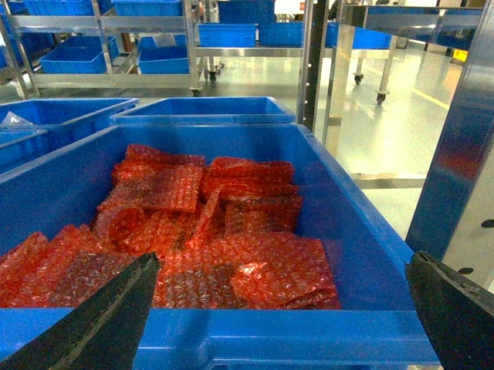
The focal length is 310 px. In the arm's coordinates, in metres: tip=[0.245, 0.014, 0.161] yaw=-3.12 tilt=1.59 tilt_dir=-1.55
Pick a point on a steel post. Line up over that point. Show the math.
Steel post: pixel (462, 155)
Spot straight below the gripper: (273, 353)
Offset right in the image: about 0.137 m
Offset up in the image: about 0.127 m
Image right, in the arm's axes = (cos(yaw), sin(yaw)) = (cos(-3.12), sin(-3.12)) = (-1.000, -0.022)
Image up, in the arm's axes = (-sin(yaw), cos(yaw)) = (0.022, -1.000)
Move = offset right * image right + offset up * image up = 0.137 * (-1.000, -0.022) + 0.127 * (0.022, -1.000) = (-0.134, -0.130) m
Target = tip + move = (0.245, 0.014) + (-0.134, -0.130) = (0.111, -0.116) m
Length of the move = sqrt((-0.134)^2 + (-0.130)^2) = 0.187 m
Lined up before the move (within 0.02 m)? 0.187 >= 0.02, so no
